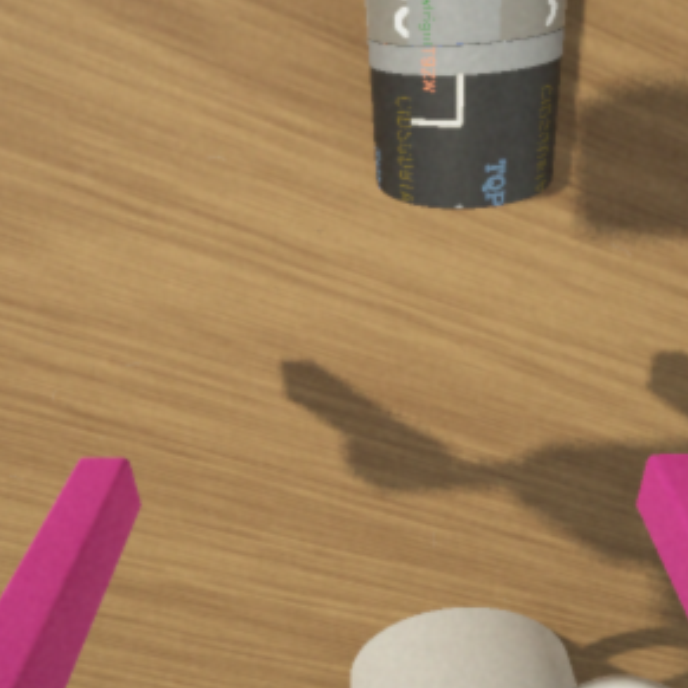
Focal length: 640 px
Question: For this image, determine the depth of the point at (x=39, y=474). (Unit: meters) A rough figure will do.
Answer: 0.19m

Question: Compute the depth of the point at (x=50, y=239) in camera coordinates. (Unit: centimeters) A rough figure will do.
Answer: 15cm

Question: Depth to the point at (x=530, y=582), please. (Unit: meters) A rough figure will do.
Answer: 0.21m

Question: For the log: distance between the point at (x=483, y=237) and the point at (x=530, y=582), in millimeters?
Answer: 124mm

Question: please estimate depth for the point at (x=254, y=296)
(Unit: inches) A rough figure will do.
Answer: 6in

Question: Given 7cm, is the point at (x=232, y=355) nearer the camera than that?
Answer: no

